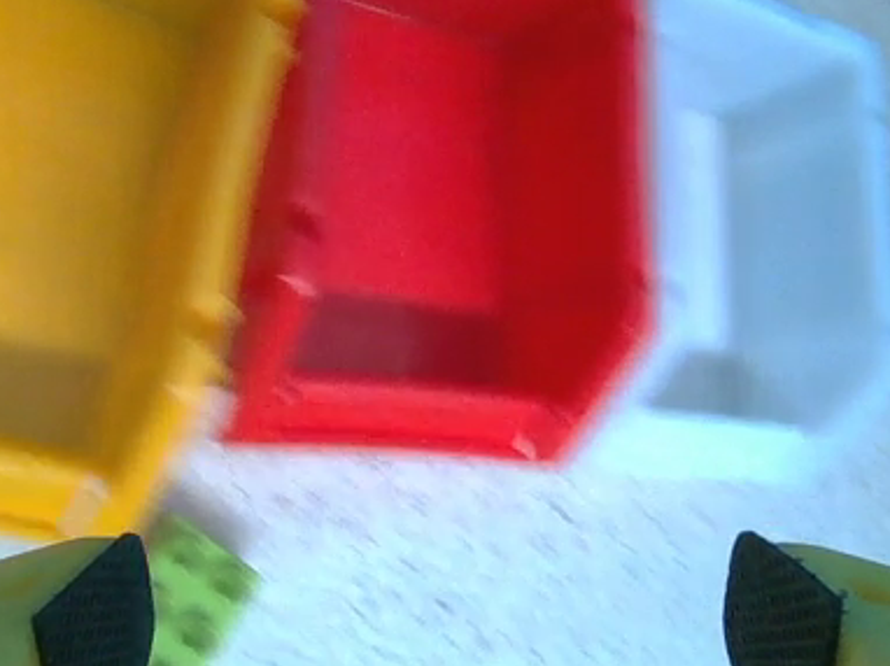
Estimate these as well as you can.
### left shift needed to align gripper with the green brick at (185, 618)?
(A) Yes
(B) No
A

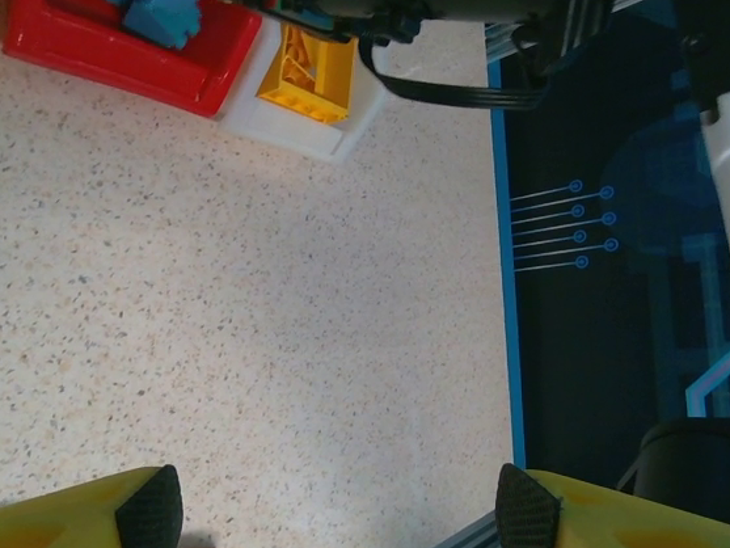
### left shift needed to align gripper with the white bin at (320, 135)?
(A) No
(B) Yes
B

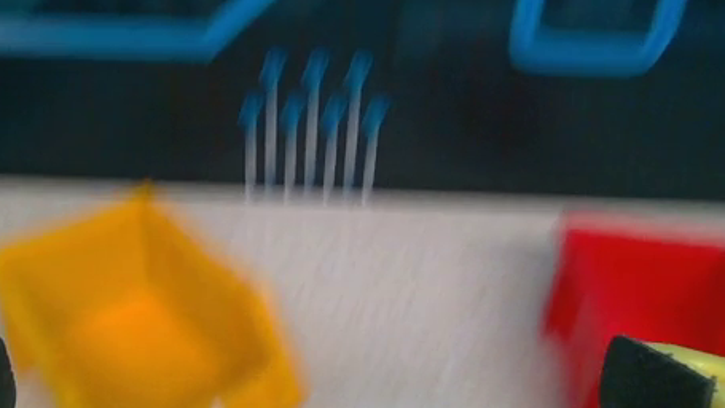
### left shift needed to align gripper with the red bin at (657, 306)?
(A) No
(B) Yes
A

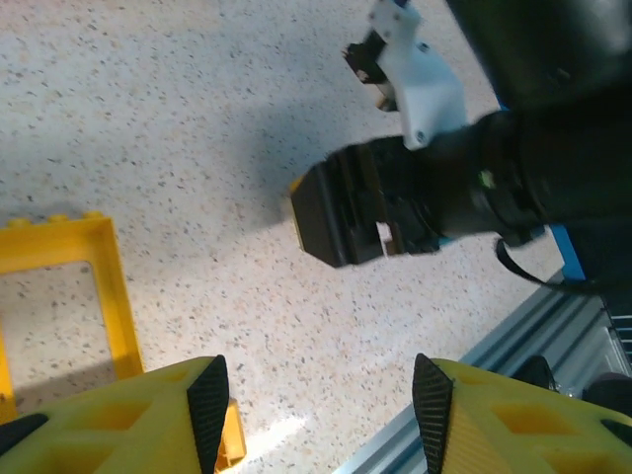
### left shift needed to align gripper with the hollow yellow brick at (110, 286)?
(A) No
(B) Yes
B

